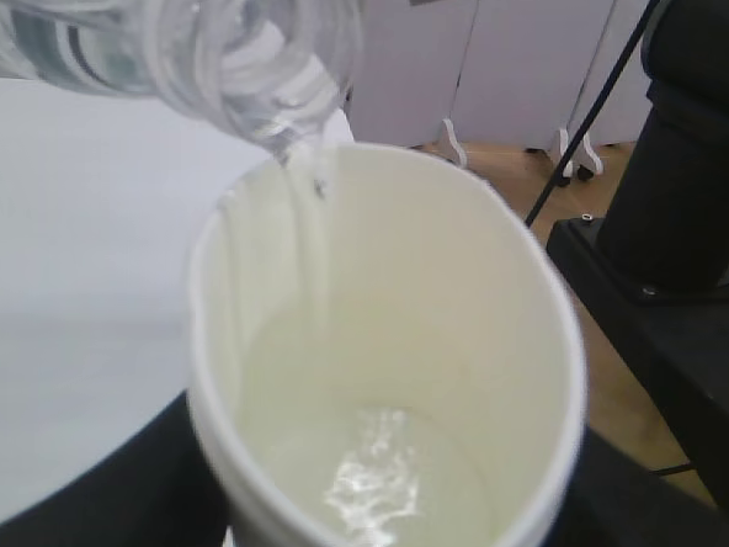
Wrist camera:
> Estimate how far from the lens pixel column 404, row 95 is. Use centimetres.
I'd say 189.1 centimetres.
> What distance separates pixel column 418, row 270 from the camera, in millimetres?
121 millimetres or so.
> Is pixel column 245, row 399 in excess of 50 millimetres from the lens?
Yes.
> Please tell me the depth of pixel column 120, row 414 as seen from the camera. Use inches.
Roughly 10.0 inches from the viewpoint.
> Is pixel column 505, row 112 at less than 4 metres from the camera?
Yes.
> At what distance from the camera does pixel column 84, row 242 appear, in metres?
Roughly 0.334 metres.
